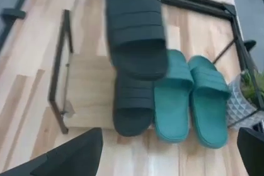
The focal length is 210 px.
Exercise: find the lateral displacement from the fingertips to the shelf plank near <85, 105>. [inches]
6.4 left

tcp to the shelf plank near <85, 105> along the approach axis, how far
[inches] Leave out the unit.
13.3

